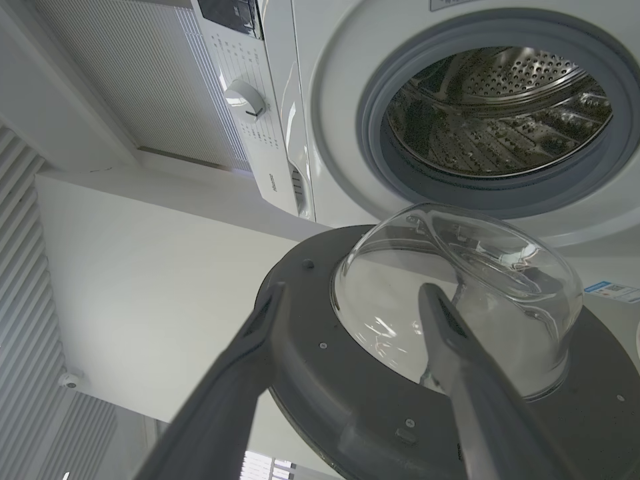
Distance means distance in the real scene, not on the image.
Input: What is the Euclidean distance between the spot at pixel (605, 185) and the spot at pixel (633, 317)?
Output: 41.0 centimetres.
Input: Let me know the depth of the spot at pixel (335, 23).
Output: 30.8 centimetres.
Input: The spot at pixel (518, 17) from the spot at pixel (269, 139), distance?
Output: 35.1 centimetres.
